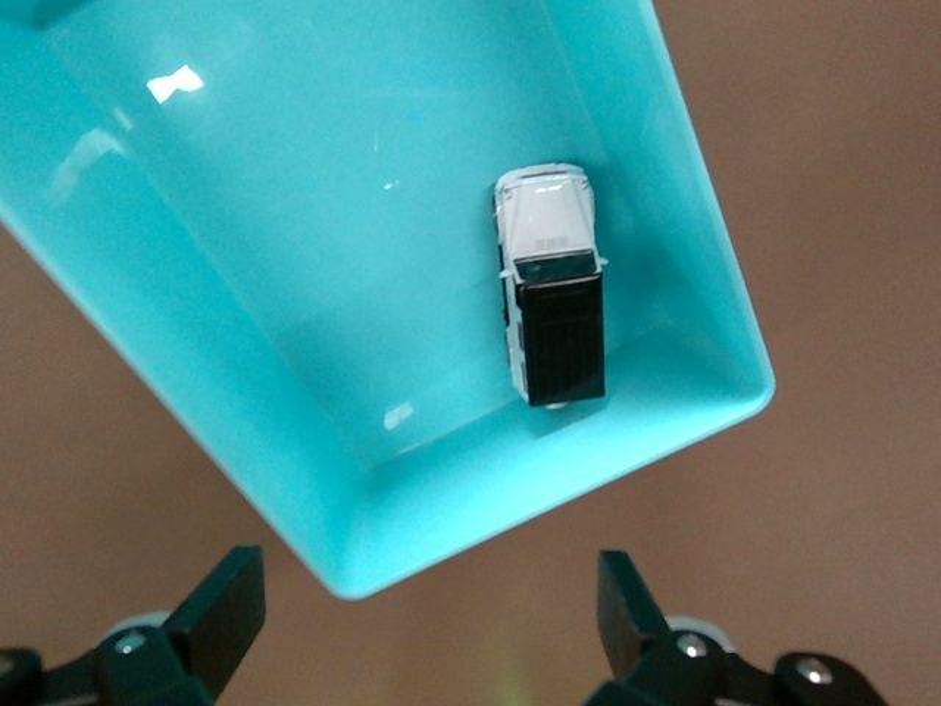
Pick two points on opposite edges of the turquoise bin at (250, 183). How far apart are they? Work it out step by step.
Actual size ≈ 28.0 cm
Edge pixels: (71, 298), (747, 298)
Apparent size = 747 - 71 = 676 px
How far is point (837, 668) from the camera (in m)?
0.095
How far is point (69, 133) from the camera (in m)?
0.255
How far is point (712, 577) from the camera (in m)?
0.450
